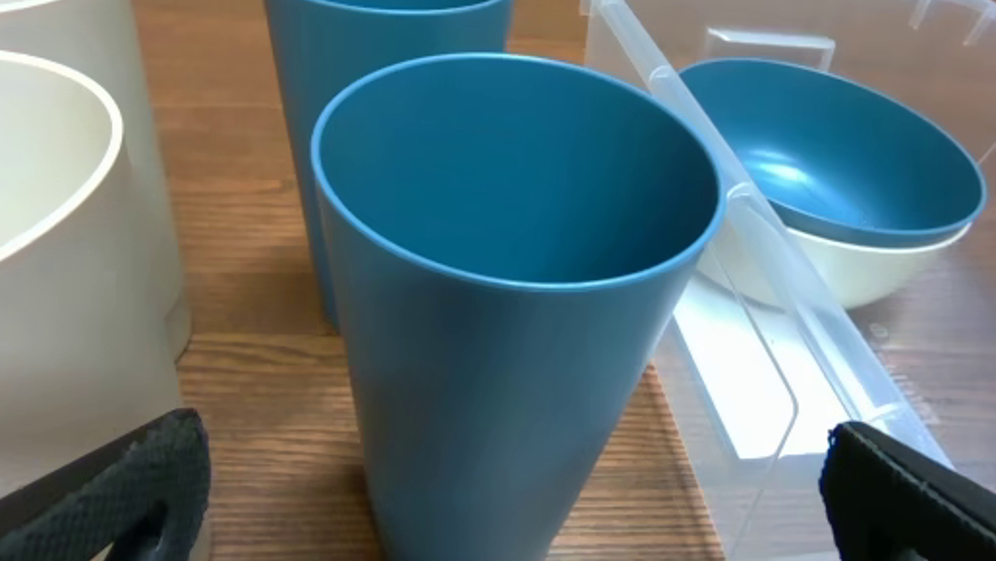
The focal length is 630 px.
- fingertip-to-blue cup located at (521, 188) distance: 11.2 cm
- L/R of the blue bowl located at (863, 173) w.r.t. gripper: right
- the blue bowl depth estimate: 37.3 cm
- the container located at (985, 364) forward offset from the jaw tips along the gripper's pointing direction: 19.6 cm
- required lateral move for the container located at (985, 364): right
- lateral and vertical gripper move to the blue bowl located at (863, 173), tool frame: 20.4 cm right / 6.7 cm down
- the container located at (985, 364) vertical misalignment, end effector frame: 14.5 cm down
